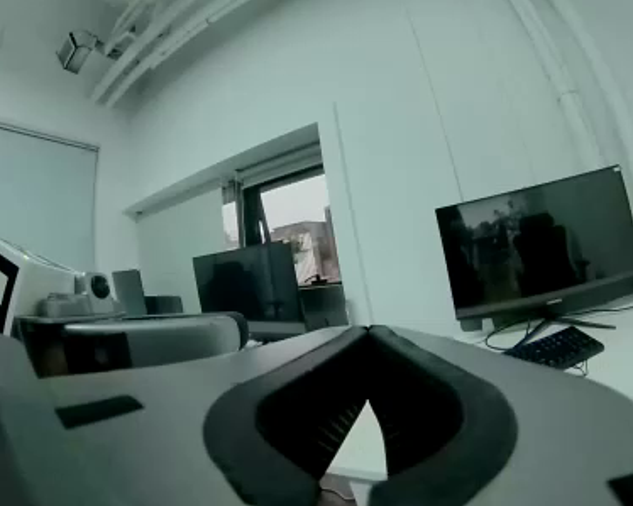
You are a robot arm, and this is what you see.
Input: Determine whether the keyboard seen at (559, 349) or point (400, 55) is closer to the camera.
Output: the keyboard seen at (559, 349)
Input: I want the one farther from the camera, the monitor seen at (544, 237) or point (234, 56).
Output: point (234, 56)
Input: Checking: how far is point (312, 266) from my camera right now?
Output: 161.2 centimeters
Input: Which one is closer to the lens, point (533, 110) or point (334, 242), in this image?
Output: point (533, 110)
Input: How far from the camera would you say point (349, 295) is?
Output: 115.0 centimeters
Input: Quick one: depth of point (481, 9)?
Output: 71.2 centimeters
